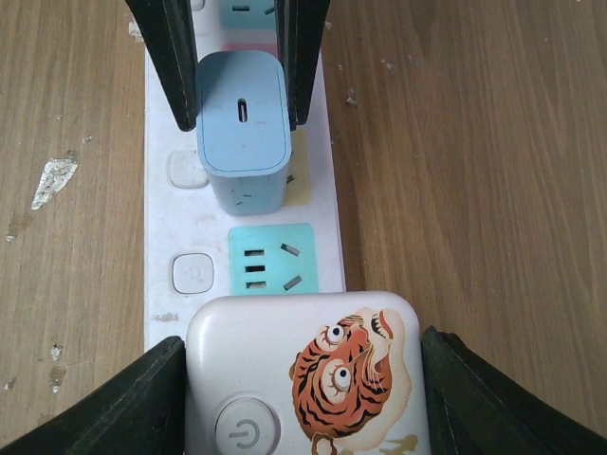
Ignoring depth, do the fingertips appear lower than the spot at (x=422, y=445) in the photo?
no
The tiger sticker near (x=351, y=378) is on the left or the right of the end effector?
right
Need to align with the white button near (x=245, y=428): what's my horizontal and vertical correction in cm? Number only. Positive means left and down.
1.3, 0.0
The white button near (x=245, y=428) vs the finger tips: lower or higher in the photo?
lower
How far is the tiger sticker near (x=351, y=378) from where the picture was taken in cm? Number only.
8.4
